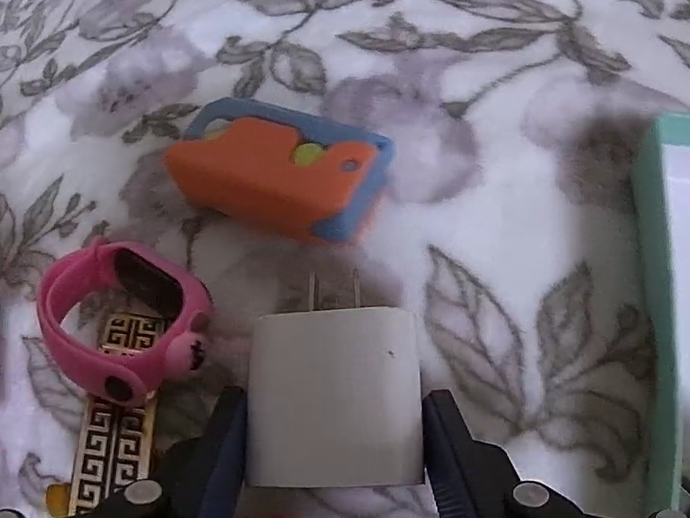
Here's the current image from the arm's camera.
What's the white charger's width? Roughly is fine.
roughly 4 centimetres
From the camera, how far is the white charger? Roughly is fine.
roughly 11 centimetres
